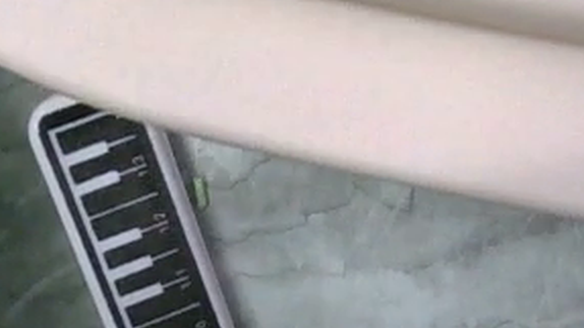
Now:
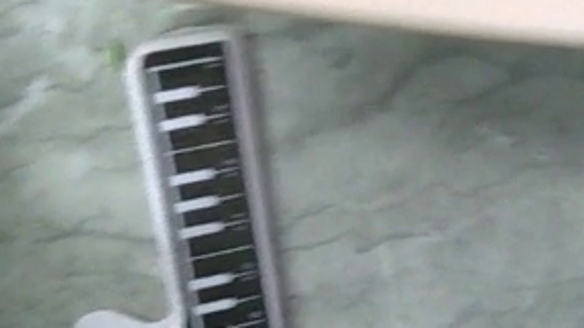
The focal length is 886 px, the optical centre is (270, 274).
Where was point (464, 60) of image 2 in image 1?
out of view
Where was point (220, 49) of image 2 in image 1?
hidden
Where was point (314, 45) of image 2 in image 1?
hidden
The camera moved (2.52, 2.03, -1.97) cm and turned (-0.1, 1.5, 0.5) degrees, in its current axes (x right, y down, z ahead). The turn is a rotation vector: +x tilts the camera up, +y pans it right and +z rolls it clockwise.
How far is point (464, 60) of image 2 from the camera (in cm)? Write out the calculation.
In image 1: out of view, so can't triangulate
Estimated depth: about 15.9 cm
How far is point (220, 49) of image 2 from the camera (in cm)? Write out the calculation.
In image 1: hidden, so can't triangulate
Estimated depth: about 16.4 cm
